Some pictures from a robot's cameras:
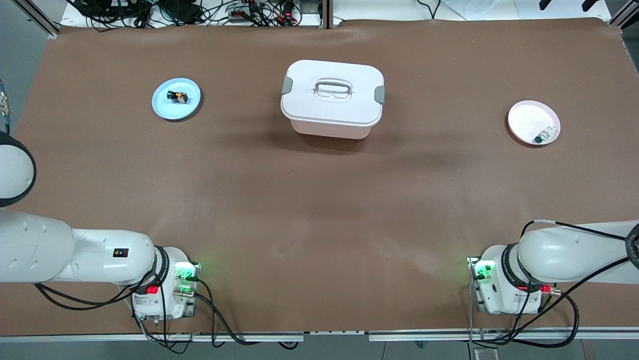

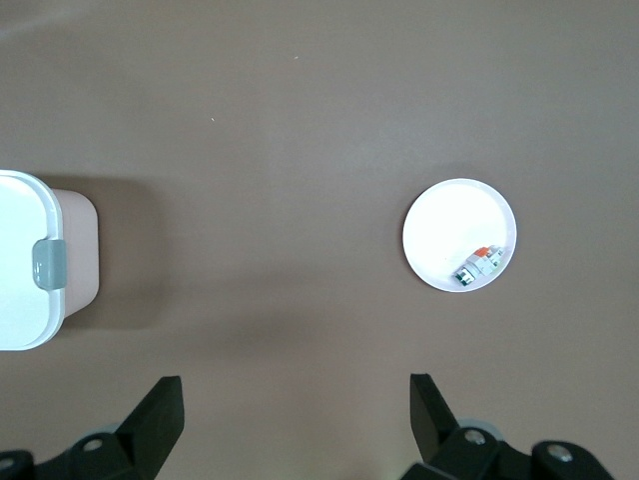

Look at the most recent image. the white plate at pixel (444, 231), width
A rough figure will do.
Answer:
187mm.
